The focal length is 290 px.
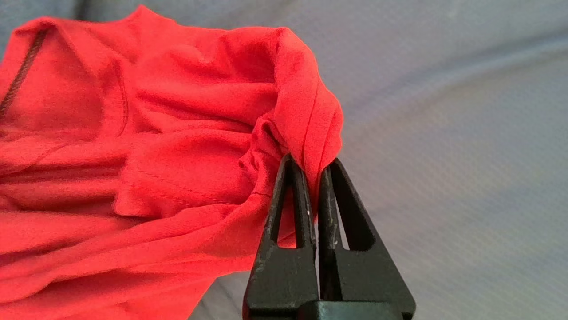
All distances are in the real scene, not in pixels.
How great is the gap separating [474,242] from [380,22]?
0.612ft

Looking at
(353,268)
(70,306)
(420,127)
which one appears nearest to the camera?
(353,268)

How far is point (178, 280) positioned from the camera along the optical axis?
152 millimetres

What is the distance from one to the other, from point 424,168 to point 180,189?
0.17 m

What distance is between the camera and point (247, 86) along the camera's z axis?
0.16 meters

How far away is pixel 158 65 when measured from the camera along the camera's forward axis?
0.578ft

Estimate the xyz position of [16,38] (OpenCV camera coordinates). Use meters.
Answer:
(-0.169, -0.078, 0.180)

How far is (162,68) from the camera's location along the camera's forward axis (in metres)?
0.18

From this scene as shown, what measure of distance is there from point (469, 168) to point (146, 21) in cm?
25.7

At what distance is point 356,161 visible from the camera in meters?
0.21

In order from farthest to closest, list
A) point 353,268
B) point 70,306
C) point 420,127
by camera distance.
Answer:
point 420,127, point 70,306, point 353,268

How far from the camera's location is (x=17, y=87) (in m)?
0.17

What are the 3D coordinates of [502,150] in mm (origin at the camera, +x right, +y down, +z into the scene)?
(174, -9, 226)

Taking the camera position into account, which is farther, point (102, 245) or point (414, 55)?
point (414, 55)

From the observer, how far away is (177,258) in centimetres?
14.2

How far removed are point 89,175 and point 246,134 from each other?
101mm

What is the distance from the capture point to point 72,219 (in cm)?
16.5

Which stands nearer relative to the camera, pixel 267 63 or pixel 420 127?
pixel 267 63

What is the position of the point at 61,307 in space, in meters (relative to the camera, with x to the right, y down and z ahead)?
(-0.114, 0.074, 0.146)

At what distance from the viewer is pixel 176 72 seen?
0.17 metres

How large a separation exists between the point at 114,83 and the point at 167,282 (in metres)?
0.12

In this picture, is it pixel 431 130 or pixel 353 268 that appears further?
pixel 431 130
